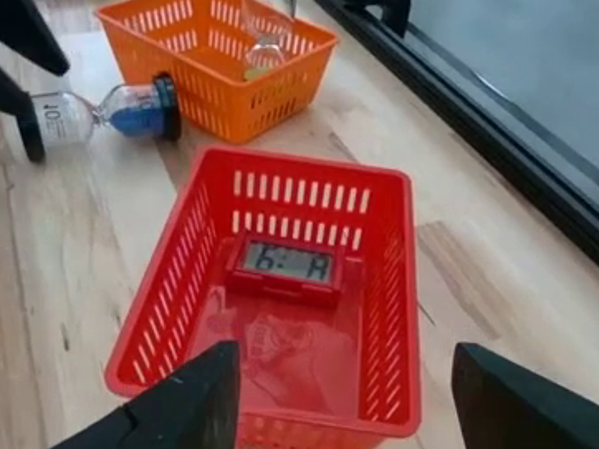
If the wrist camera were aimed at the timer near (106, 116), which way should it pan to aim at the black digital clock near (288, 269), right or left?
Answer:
right
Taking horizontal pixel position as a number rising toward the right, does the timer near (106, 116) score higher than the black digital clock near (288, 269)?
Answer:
no
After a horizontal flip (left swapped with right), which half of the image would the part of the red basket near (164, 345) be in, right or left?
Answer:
right
